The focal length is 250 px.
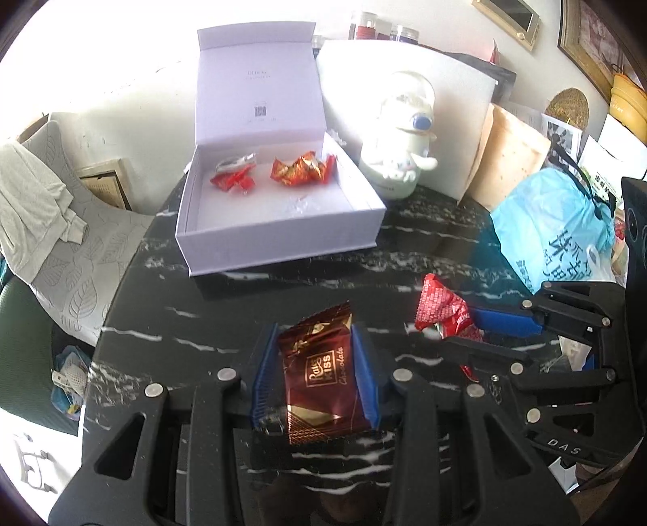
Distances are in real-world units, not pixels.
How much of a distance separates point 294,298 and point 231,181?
8.03 inches

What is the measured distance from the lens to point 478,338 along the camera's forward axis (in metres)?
0.12

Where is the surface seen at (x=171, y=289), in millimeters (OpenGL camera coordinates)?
(-158, -33, -239)

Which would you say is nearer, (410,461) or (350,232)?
(410,461)

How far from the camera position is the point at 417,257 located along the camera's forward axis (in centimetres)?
29.8

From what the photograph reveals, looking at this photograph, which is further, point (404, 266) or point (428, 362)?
point (404, 266)

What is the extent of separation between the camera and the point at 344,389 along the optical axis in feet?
0.33

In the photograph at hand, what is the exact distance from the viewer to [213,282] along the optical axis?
0.25 m

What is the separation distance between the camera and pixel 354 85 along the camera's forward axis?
353mm

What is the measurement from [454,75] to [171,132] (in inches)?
28.97

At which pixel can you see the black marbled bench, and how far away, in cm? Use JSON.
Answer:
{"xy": [170, 324], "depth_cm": 21.4}

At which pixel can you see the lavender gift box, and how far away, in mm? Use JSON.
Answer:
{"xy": [279, 247], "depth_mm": 262}

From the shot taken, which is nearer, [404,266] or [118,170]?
[404,266]

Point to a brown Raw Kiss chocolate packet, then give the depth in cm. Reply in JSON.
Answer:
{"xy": [324, 380], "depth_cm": 10.5}

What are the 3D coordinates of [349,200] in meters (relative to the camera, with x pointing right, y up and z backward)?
(0.049, 0.085, -0.348)

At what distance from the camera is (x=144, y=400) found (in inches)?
2.22

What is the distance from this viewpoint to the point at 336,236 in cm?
27.4

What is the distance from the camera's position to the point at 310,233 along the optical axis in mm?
258

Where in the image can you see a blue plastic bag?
[554,227]

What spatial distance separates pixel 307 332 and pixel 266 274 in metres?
0.15

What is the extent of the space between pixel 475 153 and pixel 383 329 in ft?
1.14
